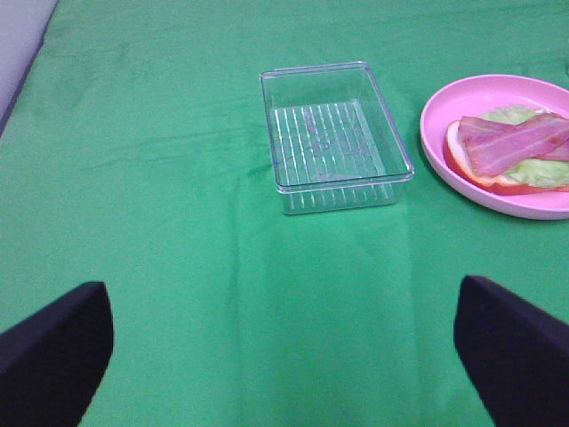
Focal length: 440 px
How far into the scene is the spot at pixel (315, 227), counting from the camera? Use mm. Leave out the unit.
438
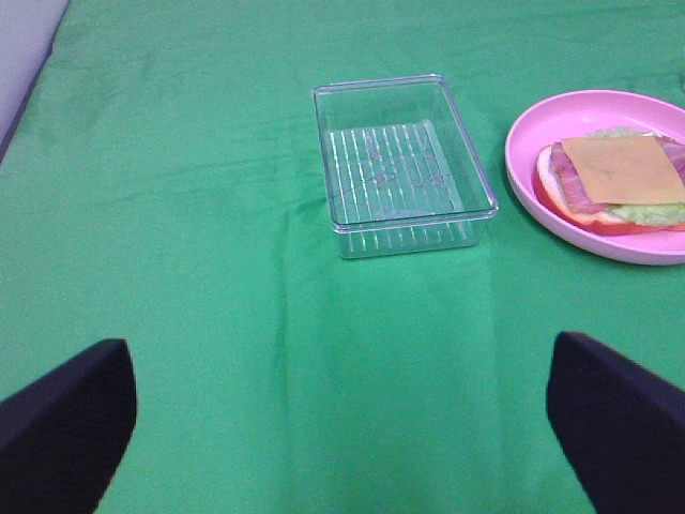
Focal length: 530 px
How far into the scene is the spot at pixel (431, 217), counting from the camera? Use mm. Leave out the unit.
421
